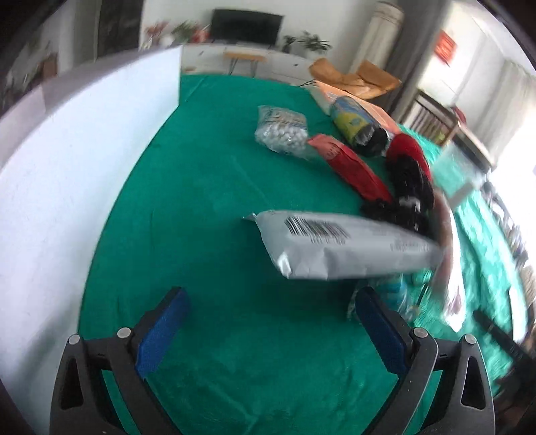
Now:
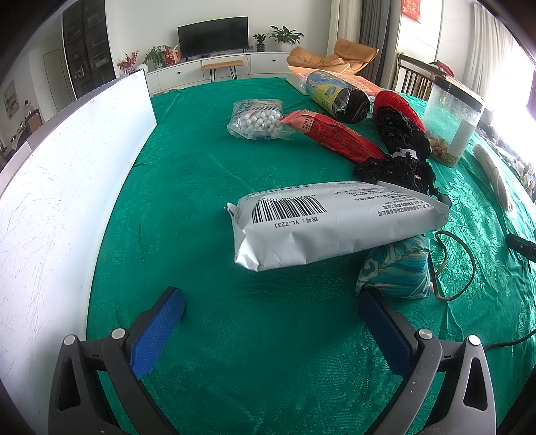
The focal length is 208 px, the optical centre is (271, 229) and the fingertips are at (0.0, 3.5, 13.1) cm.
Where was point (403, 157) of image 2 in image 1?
[409, 207]
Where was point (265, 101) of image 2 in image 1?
[291, 113]
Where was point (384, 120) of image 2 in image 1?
[401, 168]
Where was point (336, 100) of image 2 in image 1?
[360, 133]
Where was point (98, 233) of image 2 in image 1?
[104, 212]
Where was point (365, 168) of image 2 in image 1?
[373, 208]
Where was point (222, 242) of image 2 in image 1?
[235, 251]
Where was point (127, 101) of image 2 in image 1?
[157, 75]
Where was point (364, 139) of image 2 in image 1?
[377, 179]
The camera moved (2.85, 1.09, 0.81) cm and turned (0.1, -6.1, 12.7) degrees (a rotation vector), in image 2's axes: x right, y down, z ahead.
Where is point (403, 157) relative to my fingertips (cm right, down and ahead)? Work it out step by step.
Match in image 1: (409, 207)
Lens distortion: large, but it has little effect on this depth
Corrected for the turn = (409, 207) rotated by (-0.1, 6.1, -12.7) degrees = (434, 171)
Disparity in x = 434 - 403 = 31 px
Pixels from centre = 434 - 271 = 163 px
Depth = (focal length * move right - pixels from centre * move ahead) / disparity = (208 * 2.85 - 163 * 0.81) / 31 = (592.8 - 132.03) / 31 = 460.77 / 31 = 14.9 cm
Right of the camera ≈ 11.8 cm
Down from the camera ≈ -6.3 cm
From the fingertips = (right, down, depth) - fingertips = (11.8, -6.3, 14.9) - (0.0, 3.5, 13.1) = (11.8, -9.8, 1.8) cm
Between the fingers? no
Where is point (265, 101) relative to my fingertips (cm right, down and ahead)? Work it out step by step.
Match in image 1: (291, 113)
Lens distortion: large, but it has little effect on this depth
Corrected for the turn = (291, 113) rotated by (-0.1, 6.1, -12.7) degrees = (287, 108)
Disparity in x = 287 - 265 = 22 px
Pixels from centre = 287 - 271 = 16 px
Depth = (focal length * move right - pixels from centre * move ahead) / disparity = (208 * 2.85 - 16 * 0.81) / 22 = (592.8 - 12.96) / 22 = 579.84 / 22 = 26.4 cm
Right of the camera ≈ -0.9 cm
Down from the camera ≈ -18.9 cm
From the fingertips = (right, down, depth) - fingertips = (-0.9, -18.9, 26.4) - (0.0, 3.5, 13.1) = (-0.9, -22.4, 13.3) cm
Between the fingers? no
